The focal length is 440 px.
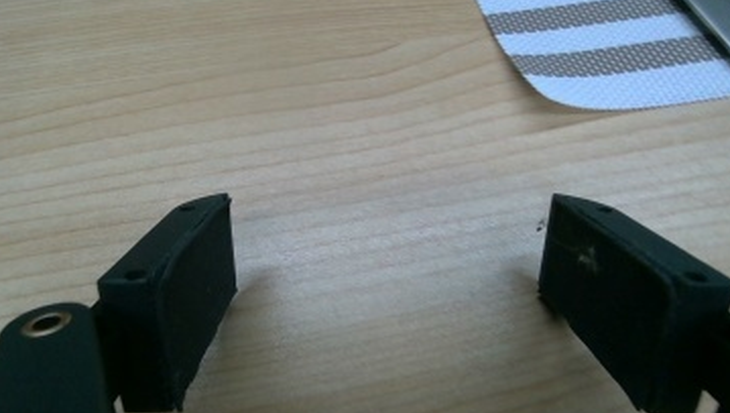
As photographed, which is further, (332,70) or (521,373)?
(332,70)

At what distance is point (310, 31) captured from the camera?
14.9 centimetres

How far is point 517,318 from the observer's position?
104 mm

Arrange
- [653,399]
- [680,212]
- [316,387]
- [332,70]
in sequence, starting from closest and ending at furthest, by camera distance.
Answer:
[653,399], [316,387], [680,212], [332,70]

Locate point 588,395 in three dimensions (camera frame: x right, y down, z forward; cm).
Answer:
(4.8, 4.0, 9.7)

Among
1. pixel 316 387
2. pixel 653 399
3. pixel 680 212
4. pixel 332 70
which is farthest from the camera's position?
pixel 332 70

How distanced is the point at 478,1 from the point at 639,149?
0.07 m

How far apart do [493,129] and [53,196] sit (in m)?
0.13

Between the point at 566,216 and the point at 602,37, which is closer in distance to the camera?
the point at 566,216

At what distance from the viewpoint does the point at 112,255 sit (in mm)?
110

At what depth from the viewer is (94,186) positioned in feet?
0.39

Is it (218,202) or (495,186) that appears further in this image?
(495,186)

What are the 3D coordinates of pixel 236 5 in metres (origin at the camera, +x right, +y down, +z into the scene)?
(-0.046, -0.073, 0.155)

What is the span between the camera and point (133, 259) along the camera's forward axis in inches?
2.53

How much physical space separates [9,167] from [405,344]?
0.12 meters

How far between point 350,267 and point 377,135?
41 millimetres

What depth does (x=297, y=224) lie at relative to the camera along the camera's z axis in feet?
0.38

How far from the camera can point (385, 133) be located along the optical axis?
0.421ft

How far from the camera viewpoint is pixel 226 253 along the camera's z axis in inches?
3.32

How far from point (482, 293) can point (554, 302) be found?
1.6cm

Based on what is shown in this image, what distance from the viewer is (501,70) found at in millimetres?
140

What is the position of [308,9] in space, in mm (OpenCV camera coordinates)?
(-20, -70, 154)

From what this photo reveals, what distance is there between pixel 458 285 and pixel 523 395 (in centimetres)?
2.7
